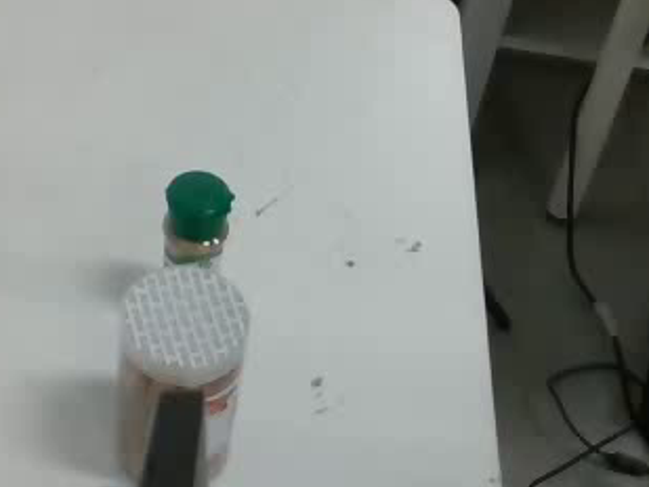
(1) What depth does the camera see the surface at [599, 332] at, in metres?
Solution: 1.532 m
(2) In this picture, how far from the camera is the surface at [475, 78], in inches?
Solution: 62.3 in
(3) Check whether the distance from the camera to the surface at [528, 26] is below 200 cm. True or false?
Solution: True
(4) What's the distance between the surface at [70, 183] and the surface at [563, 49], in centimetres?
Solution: 88.9 cm
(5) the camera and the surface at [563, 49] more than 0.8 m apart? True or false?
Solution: True
